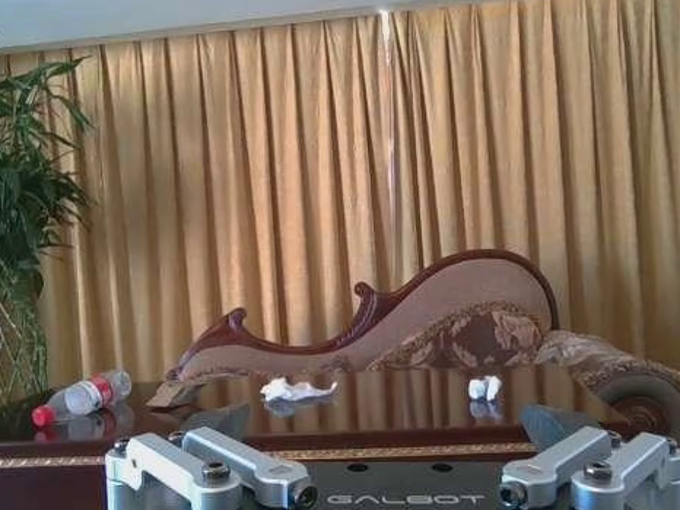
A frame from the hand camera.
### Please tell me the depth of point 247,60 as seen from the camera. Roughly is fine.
3.1 metres

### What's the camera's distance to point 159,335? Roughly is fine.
3.2 metres

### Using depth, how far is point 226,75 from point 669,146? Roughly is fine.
2.3 metres

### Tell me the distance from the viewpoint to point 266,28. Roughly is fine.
3.1 metres

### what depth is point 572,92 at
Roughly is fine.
2.9 metres

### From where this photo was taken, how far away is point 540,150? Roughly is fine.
3.0 metres

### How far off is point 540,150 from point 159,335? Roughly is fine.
2.3 metres

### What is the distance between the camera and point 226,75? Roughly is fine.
3.1 metres

